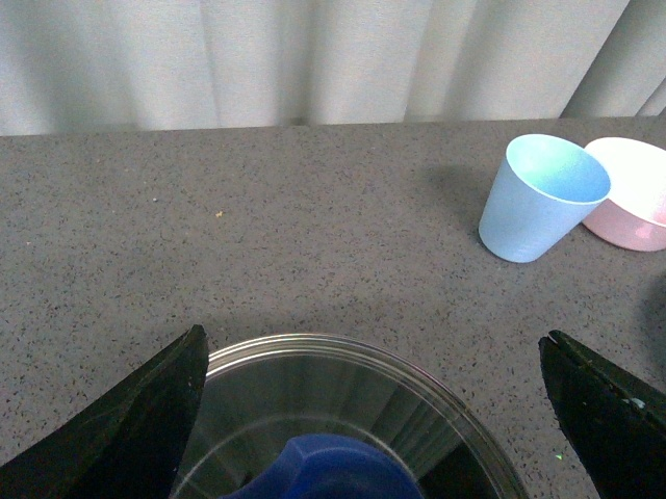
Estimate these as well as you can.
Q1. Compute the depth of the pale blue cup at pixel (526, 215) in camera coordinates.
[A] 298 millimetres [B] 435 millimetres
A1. [A]

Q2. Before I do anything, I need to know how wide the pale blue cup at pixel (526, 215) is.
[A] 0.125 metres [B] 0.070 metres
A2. [B]

